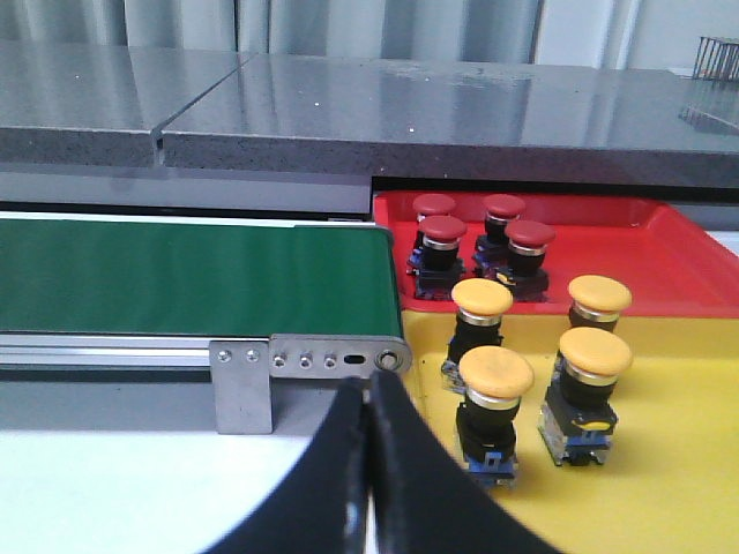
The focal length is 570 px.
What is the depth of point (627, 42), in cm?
114.1
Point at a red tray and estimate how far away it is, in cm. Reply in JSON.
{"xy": [635, 241], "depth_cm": 61.2}
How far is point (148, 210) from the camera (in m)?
0.64
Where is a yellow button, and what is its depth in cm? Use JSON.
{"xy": [497, 372], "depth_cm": 29.0}
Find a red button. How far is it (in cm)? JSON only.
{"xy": [440, 227], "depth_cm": 44.5}
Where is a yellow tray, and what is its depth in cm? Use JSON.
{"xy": [663, 495], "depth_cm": 31.5}
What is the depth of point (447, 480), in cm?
7.6
